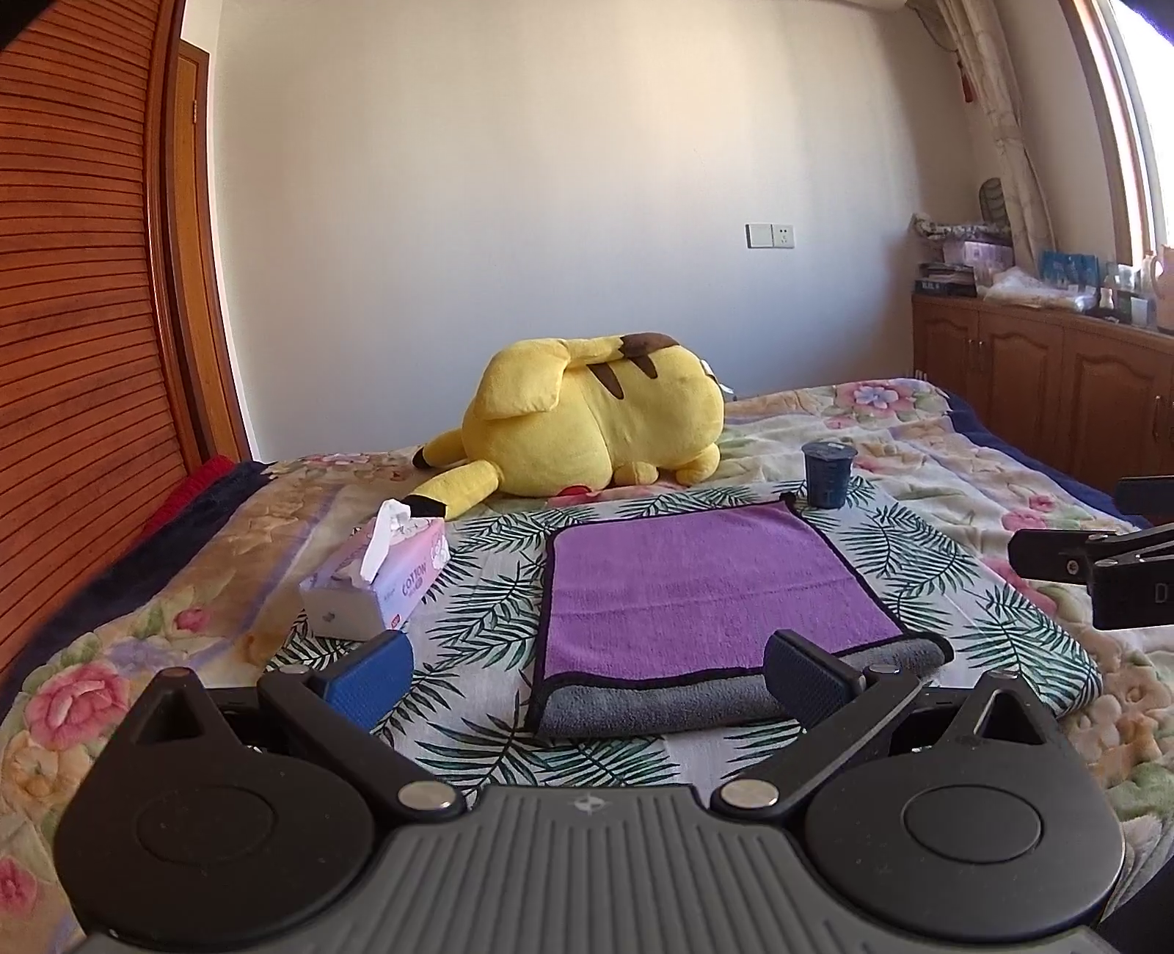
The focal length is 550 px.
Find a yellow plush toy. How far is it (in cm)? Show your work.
Location: (580, 412)
Endpoints: (548, 339), (569, 487)
Apparent size = √((569 − 548)² + (487 − 339)²) = 149 px
Actual size ≈ 21.6 cm
Distance = focal length × actual size / apparent size = 550 × 21.6 / 149 = 79.7 cm
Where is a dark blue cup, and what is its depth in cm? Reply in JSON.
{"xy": [829, 461], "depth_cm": 58.5}
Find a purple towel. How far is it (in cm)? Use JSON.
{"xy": [682, 597], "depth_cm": 46.4}
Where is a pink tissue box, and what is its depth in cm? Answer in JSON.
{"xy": [344, 607], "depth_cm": 43.1}
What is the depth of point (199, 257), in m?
1.357
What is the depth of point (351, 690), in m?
0.103
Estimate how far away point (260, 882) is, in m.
0.039
